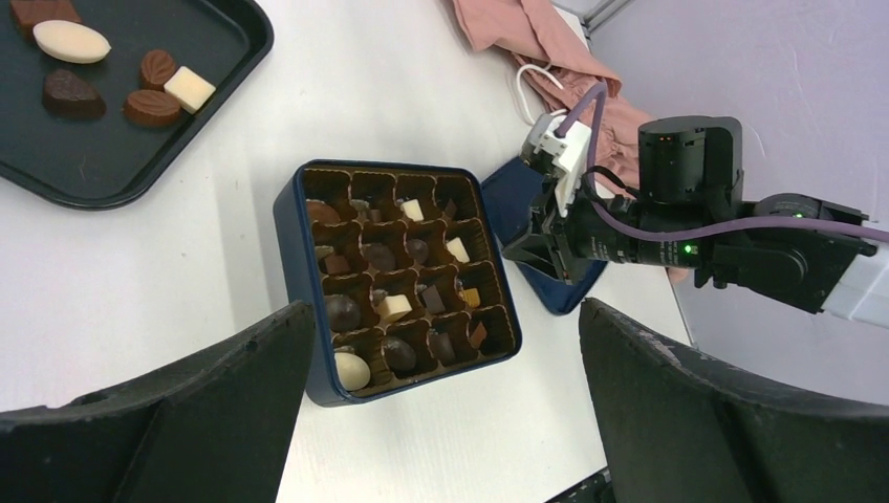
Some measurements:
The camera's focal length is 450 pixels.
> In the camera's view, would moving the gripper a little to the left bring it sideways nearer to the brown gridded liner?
yes
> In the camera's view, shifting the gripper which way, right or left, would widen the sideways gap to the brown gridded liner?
right
